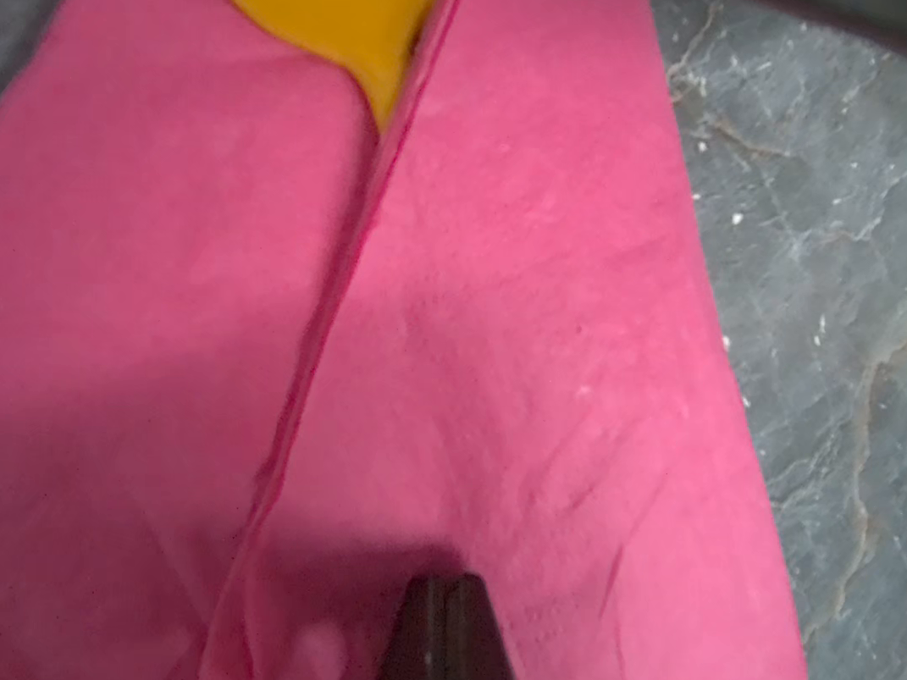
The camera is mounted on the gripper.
L/R offset from the jaws to the paper napkin at (543, 323): Right by 1.8 centimeters
wrist cam up-down from the tool axis to the paper napkin at (543, 323): Up by 4.0 centimeters
TCP to the paper napkin at (543, 323) along tool axis: 2.1 centimeters
